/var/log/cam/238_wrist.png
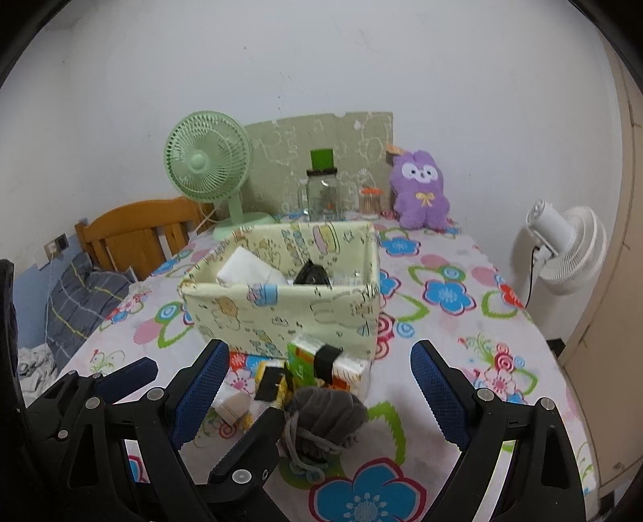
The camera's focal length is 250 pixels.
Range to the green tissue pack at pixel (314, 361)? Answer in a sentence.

That's 190 millimetres.

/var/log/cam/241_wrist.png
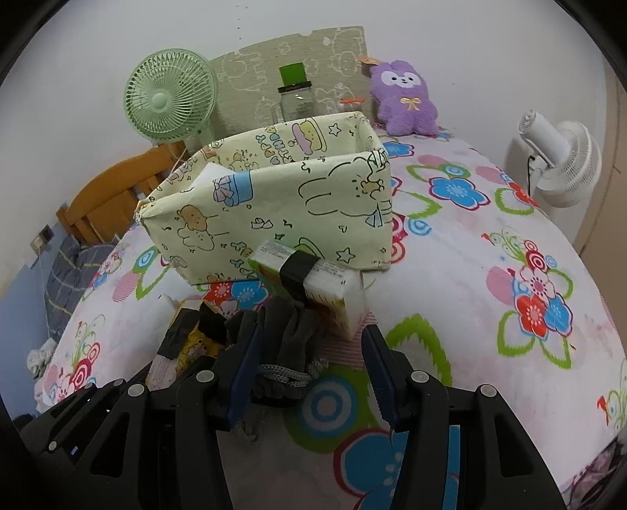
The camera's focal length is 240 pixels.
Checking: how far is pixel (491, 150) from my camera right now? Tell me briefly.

Roughly 523 millimetres.

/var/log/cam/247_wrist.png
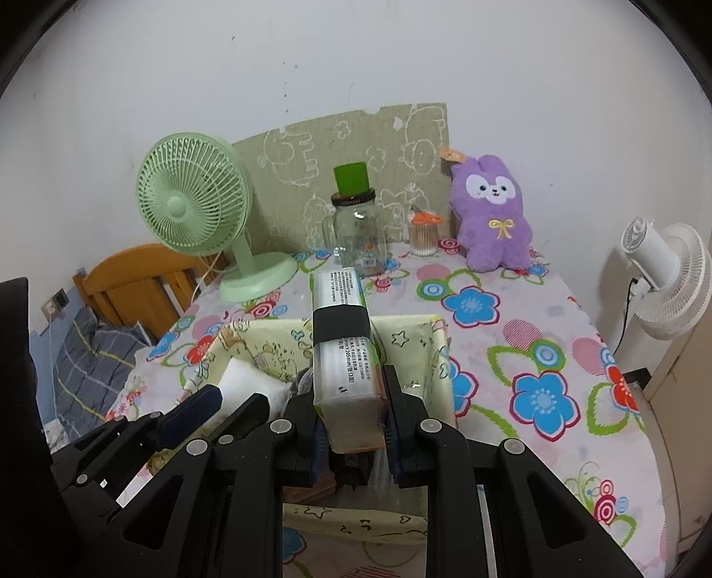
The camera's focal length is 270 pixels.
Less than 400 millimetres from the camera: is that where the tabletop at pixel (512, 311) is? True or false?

true

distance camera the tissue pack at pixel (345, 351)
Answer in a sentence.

It's about 92 millimetres away.

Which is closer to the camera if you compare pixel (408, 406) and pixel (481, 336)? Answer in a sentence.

Pixel (408, 406) is nearer.

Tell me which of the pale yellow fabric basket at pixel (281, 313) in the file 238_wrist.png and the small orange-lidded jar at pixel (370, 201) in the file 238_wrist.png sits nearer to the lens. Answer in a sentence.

The pale yellow fabric basket is closest.

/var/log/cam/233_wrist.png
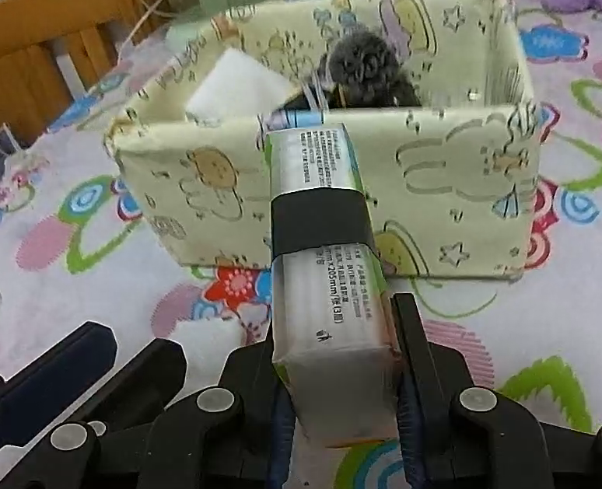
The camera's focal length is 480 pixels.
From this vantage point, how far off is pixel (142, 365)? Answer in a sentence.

Pixel (142, 365) sits about 129 millimetres away.

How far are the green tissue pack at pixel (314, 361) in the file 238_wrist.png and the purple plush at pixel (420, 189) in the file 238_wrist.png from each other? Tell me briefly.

About 474 millimetres, straight-line.

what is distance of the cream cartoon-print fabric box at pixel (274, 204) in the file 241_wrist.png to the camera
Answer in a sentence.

It's about 147 millimetres away.

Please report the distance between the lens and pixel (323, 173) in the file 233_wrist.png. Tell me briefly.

About 113 millimetres from the camera.

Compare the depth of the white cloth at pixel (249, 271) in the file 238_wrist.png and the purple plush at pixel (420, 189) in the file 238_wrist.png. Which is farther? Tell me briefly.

the purple plush

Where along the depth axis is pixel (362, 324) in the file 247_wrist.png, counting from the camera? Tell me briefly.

Roughly 103 millimetres.

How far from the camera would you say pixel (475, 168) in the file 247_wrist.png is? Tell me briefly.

Somewhere near 408 millimetres.

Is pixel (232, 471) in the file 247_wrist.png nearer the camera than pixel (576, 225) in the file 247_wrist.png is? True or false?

true

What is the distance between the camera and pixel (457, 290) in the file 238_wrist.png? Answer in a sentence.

It's 325 millimetres away.

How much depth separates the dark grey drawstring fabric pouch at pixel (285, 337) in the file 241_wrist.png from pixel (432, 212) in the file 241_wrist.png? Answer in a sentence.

I'd say 107 millimetres.

